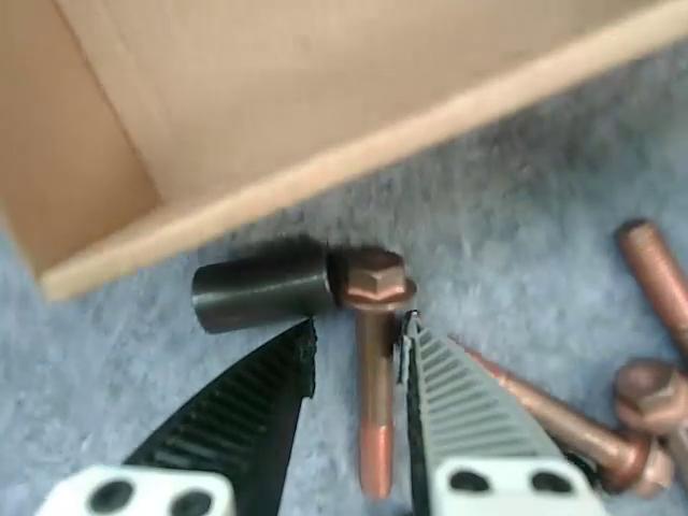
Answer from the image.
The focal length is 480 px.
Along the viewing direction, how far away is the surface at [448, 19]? 0.111m
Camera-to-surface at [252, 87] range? 0.119m
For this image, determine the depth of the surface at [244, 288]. 0.121m
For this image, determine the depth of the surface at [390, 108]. 0.117m
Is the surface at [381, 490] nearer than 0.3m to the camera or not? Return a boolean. true
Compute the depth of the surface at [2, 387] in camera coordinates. 0.154m
